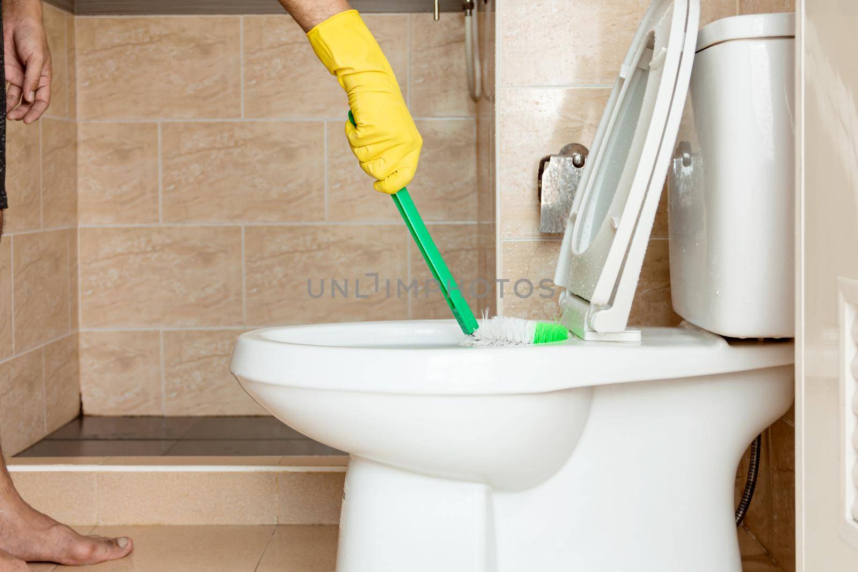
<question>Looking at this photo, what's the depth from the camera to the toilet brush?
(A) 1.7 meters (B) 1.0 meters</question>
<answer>(A) 1.7 meters</answer>
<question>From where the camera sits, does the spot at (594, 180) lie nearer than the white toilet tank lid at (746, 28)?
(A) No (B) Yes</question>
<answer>(A) No</answer>
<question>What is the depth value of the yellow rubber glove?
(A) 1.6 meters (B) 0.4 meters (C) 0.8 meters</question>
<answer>(A) 1.6 meters</answer>
